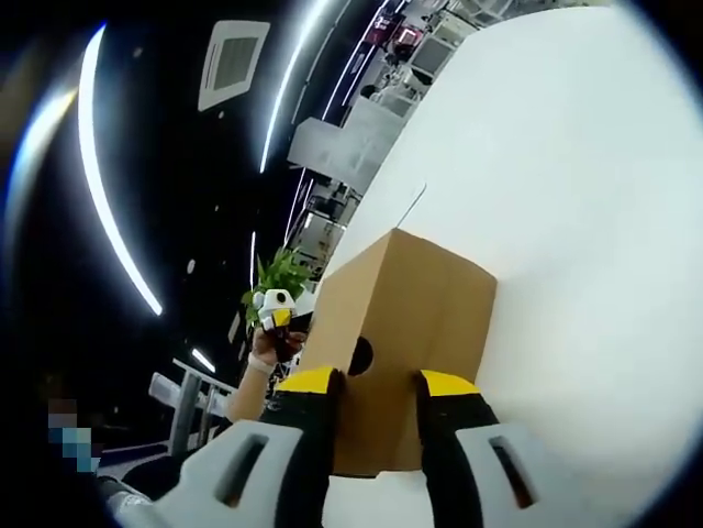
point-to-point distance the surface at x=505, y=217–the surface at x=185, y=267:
371 centimeters.
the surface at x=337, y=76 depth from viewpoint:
430 centimeters.
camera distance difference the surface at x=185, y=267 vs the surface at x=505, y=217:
244 centimeters.
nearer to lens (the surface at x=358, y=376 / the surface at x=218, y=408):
The surface at x=358, y=376.
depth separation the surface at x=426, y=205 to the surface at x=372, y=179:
74 centimeters.
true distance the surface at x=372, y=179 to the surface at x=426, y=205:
82 centimeters.
